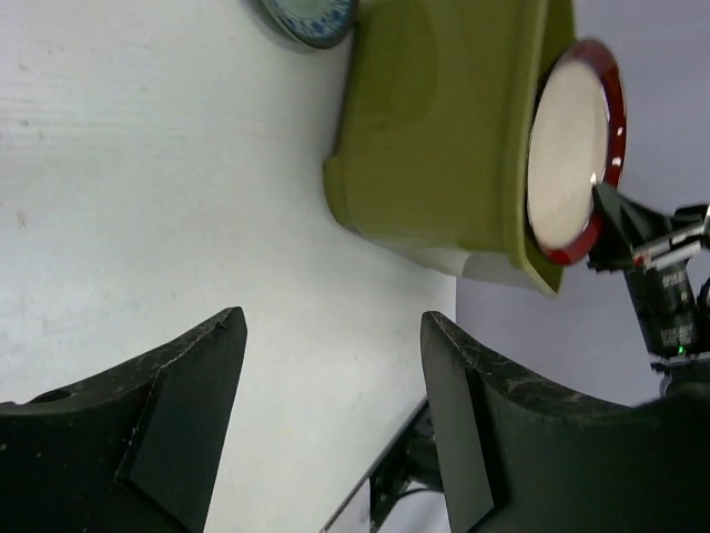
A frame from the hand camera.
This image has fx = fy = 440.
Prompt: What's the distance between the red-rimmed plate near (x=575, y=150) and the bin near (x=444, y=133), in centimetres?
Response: My estimate is 20.1 cm.

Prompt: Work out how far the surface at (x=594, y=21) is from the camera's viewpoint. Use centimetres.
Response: I'd say 59.3 cm.

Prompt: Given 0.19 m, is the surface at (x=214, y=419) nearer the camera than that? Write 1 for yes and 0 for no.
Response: 1

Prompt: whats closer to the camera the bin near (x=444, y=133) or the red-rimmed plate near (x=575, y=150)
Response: The bin, it seems.

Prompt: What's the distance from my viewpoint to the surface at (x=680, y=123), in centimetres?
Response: Roughly 57.4 cm.

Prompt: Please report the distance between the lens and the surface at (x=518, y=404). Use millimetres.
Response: Somewhere near 70 mm.

